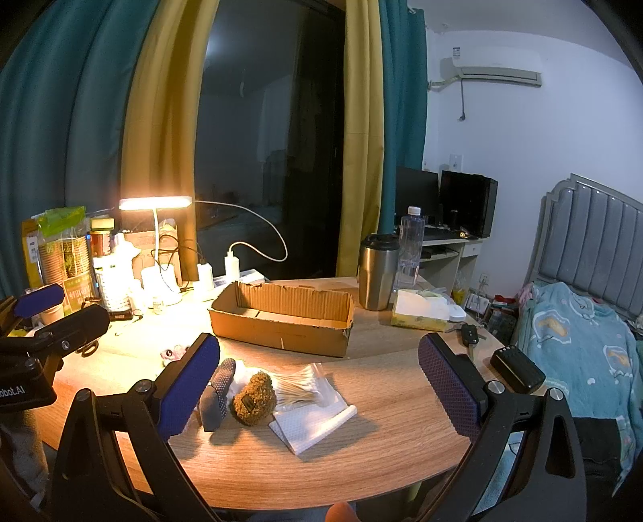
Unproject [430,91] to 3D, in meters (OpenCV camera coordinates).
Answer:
(1.013, -1.541, 1.660)

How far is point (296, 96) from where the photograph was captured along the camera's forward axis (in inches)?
41.01

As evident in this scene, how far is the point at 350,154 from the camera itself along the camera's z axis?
1.008 metres

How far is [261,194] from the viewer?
1082mm

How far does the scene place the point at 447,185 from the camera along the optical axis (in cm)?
167.1

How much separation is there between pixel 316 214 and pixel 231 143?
557 millimetres

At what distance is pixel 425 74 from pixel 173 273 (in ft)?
6.310

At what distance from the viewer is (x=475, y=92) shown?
4.686ft

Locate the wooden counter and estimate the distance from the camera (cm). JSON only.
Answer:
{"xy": [382, 462], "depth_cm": 21.8}

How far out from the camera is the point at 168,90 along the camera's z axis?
0.537m

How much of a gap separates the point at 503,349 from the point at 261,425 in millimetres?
432

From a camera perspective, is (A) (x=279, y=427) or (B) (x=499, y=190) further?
(B) (x=499, y=190)

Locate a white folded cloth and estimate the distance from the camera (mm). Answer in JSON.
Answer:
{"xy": [314, 422], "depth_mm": 277}

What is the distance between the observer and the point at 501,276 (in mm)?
1666

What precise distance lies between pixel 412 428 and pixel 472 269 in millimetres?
1779

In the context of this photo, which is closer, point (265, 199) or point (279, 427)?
point (279, 427)

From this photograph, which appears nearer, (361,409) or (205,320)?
(361,409)

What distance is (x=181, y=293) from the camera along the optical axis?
594 mm

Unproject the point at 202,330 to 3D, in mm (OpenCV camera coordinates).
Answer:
(-238, 139, 459)
